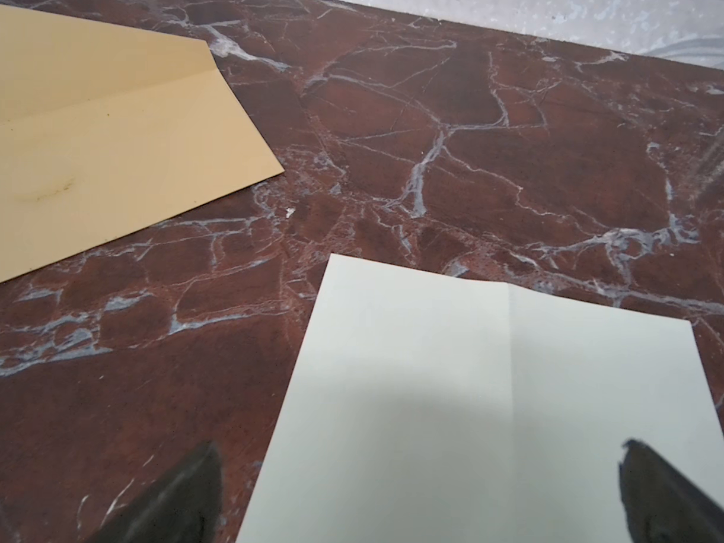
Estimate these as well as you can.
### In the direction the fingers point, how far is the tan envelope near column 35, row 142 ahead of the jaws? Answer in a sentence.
Ignoring sideways offset, the tan envelope near column 35, row 142 is ahead of the fingertips along the tool axis by 16.1 cm.

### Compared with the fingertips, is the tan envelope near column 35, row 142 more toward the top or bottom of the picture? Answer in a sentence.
The tan envelope near column 35, row 142 is nearer the top of the picture than the fingertips.

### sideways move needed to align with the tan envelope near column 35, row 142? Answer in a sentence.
To be in line with the tan envelope near column 35, row 142, the fingertips should slide 22.1 cm to the left.

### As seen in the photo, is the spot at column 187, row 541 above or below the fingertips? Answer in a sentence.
In the photo, the spot at column 187, row 541 is below the fingertips.

